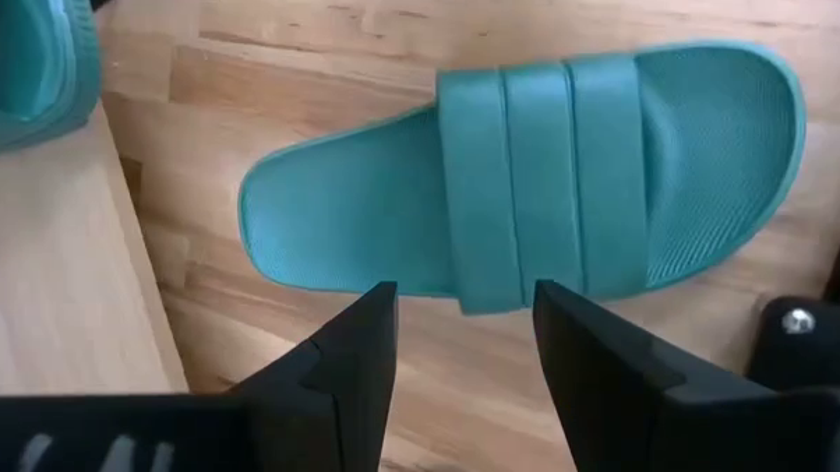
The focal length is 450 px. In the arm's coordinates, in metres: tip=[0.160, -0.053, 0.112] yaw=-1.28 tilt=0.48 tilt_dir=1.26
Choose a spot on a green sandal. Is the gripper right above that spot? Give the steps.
Green sandal: at (532, 179)
Spot straight below the gripper: (528, 255)
Offset right in the image ≈ 0.001 m
Offset up in the image ≈ 0.029 m
Image right, in the arm's axes = (cos(yaw), sin(yaw)) = (cos(-1.28), sin(-1.28)) = (0.287, -0.958)
Image up, in the arm's axes = (-sin(yaw), cos(yaw)) = (0.958, 0.287)
Move = offset right * image right + offset up * image up = 0.001 * (0.287, -0.958) + 0.029 * (0.958, 0.287) = (0.028, 0.007) m
Target = tip + move = (0.160, -0.053) + (0.028, 0.007) = (0.188, -0.046) m
Distance to move = sqrt(0.028^2 + 0.007^2) = 0.029 m
Lined up (within 0.02 m)? 0.029 >= 0.02, so no
